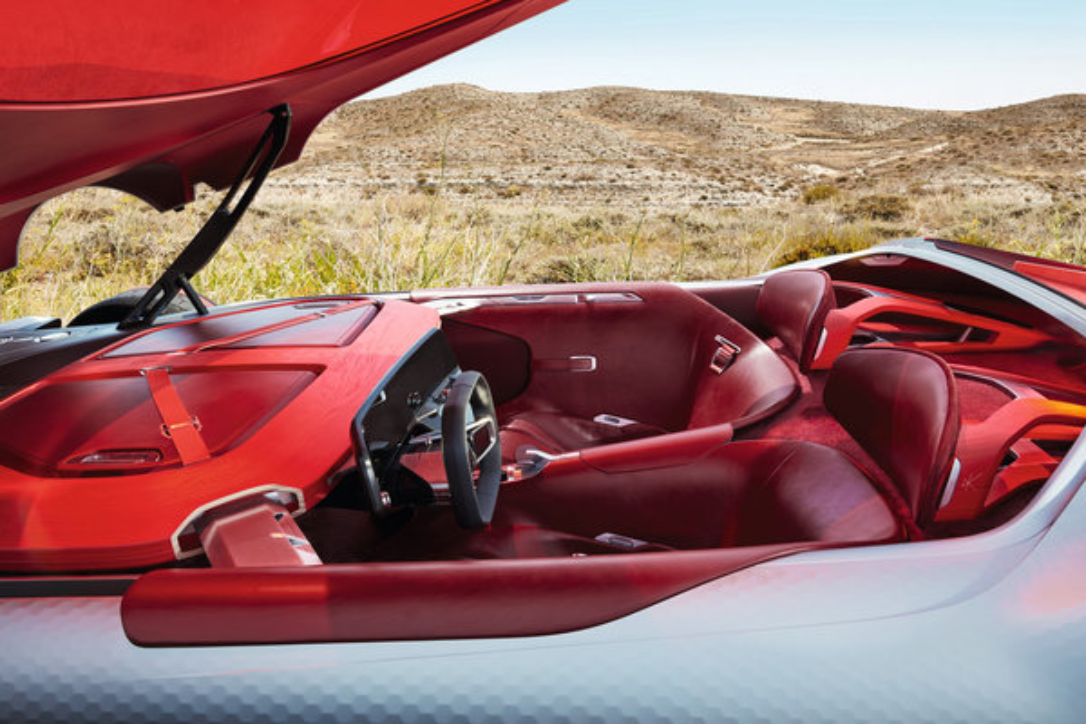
Taking its longest dimension, the steering wheel @ x=471, y=449 measures about 0.33 m.
From one end to the other, the black support strut @ x=214, y=228 is roughly 0.63 m.
The width of the black support strut @ x=214, y=228 is 0.06 m.
